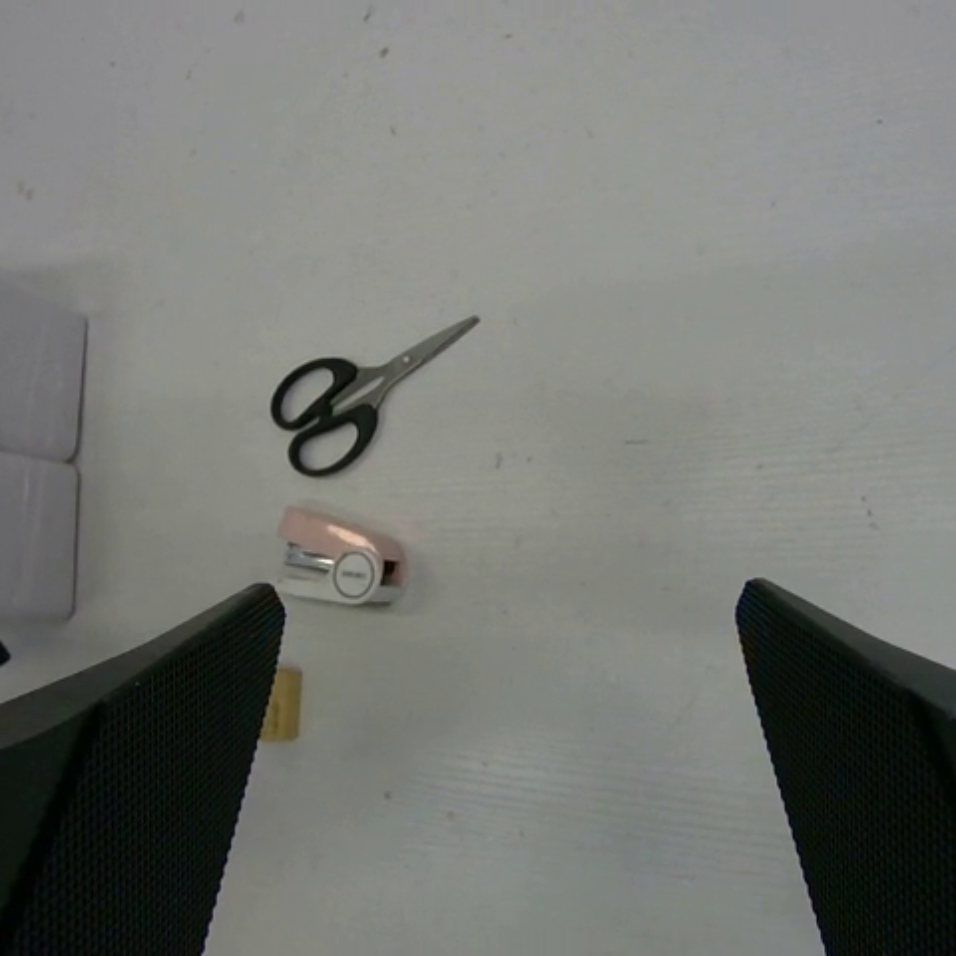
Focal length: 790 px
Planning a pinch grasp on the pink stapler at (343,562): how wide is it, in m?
0.037 m

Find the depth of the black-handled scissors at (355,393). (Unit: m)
0.386 m

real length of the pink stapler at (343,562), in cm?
5.7 cm

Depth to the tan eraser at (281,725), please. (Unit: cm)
36.6 cm

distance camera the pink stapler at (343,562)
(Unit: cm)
34.8 cm

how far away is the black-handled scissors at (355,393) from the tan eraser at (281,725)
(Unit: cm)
16.3 cm

